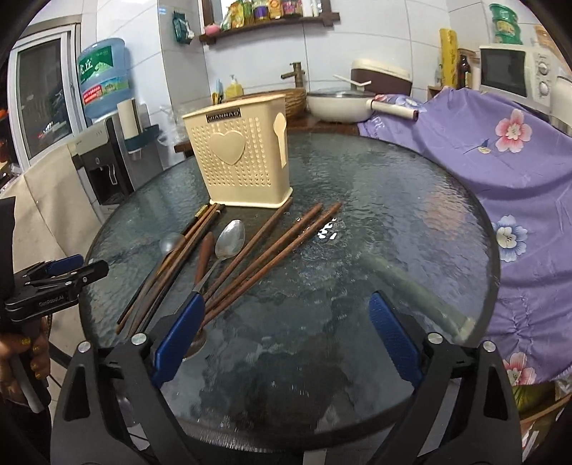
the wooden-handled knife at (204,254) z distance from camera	24.0 cm.
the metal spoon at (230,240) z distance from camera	25.1 cm.
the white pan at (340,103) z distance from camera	67.7 cm.
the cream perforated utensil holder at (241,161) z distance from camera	28.8 cm.
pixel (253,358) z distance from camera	15.3 cm.
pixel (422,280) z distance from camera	18.9 cm.
